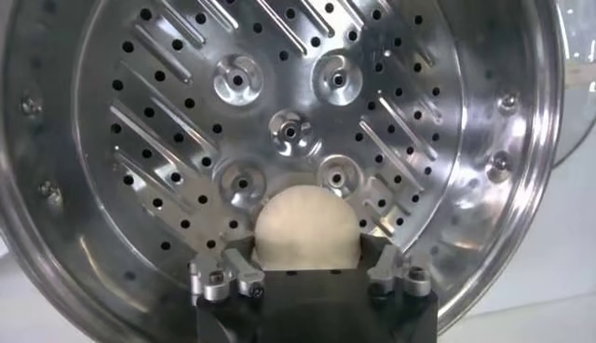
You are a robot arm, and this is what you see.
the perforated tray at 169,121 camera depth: 208mm
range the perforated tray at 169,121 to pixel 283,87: 82mm
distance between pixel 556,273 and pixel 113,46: 684mm
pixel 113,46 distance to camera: 191mm
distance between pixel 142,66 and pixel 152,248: 126mm
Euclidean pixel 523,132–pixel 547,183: 34mm
